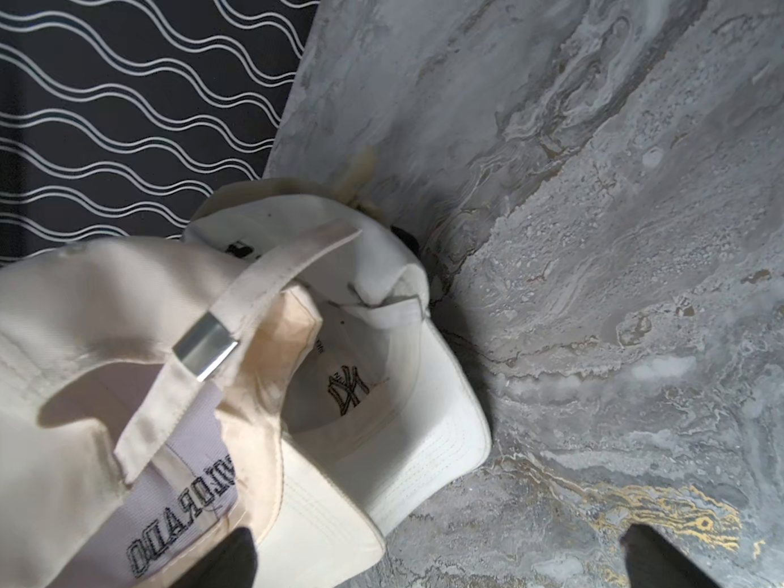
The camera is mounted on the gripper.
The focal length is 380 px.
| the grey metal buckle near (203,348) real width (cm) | 2.2 |
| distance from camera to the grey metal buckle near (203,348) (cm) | 15.5 |
